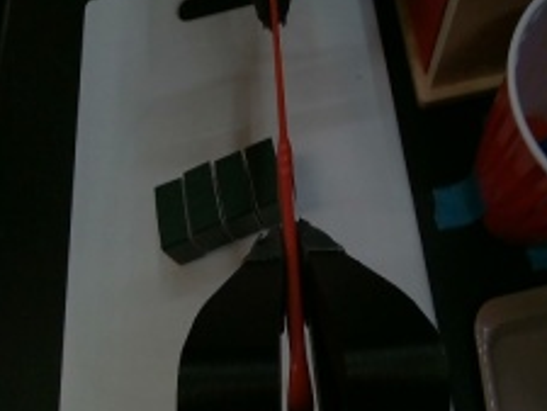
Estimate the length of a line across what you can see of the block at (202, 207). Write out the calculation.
Physical span ≈ 2.1 cm
Endpoints: (187, 212), (217, 204)
Apparent span = √((217 - 187)² + (212 - 204)²) = 31 px
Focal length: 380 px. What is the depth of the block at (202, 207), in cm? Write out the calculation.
Depth = focal length × physical span / apparent span = 380 × 2.1 / 31 = 25.7 cm
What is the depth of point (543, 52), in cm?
20.9
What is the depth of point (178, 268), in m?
0.277
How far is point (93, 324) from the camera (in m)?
0.274
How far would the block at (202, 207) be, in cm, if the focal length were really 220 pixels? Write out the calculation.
Depth = focal length × physical span / apparent span = 220 × 2.1 / 31 = 14.9 cm
